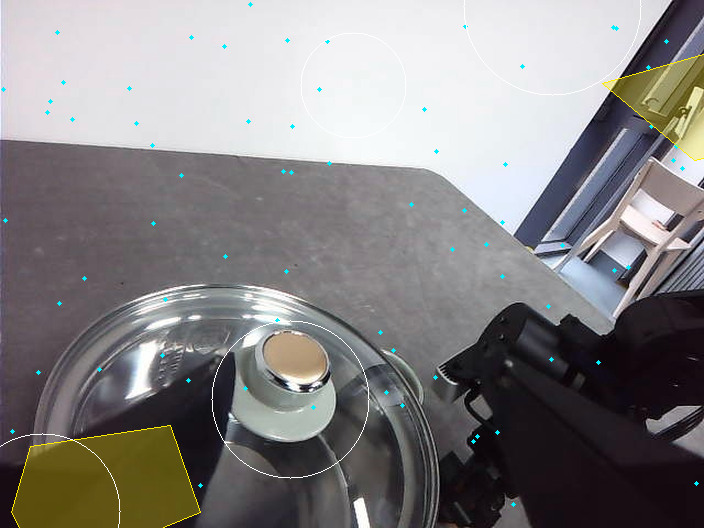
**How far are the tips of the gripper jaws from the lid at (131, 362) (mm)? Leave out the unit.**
237

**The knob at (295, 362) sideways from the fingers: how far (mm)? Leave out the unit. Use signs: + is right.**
-36

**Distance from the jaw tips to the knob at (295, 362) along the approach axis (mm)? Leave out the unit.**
128

